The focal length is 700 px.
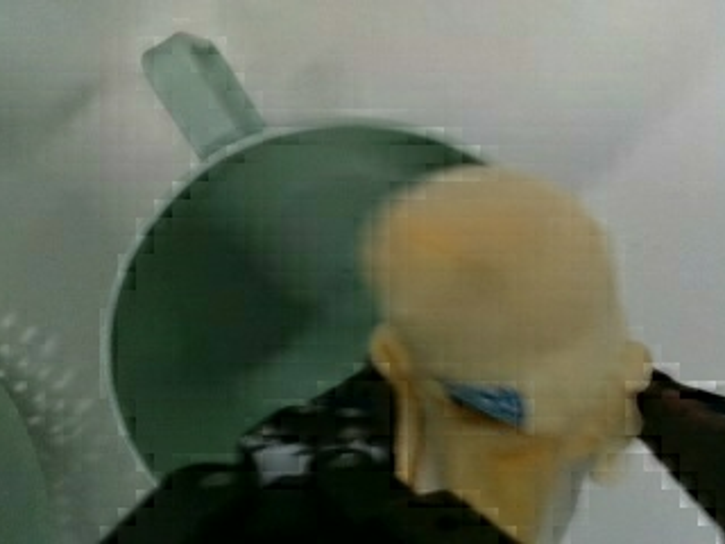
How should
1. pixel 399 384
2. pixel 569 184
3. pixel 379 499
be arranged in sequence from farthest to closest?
pixel 569 184 → pixel 399 384 → pixel 379 499

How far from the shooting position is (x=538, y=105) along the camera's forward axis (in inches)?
10.48

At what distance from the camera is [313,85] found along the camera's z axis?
10.77 inches

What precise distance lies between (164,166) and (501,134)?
0.431ft

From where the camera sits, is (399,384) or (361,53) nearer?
(399,384)

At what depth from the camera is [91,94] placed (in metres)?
0.280

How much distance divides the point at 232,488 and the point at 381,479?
0.022 meters

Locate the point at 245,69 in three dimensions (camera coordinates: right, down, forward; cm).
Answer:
(-4.6, -8.0, 27.6)

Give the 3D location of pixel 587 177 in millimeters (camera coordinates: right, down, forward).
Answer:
(84, -35, 260)

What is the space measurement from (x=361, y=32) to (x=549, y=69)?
0.074 metres

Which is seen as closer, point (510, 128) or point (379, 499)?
point (379, 499)

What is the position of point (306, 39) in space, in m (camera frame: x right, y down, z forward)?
(-0.022, -0.092, 0.276)

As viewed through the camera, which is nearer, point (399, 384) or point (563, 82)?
point (399, 384)

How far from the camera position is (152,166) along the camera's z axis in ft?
0.900

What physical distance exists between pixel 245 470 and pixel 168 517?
16mm

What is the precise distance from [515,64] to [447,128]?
36 millimetres

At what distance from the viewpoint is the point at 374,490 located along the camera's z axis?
0.327 feet

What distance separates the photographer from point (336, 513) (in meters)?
0.097

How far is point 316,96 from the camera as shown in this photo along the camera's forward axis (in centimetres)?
27.3

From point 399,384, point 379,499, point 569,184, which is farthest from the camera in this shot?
point 569,184

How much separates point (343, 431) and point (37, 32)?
0.788 feet

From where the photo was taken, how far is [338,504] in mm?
97

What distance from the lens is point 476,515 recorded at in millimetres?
86
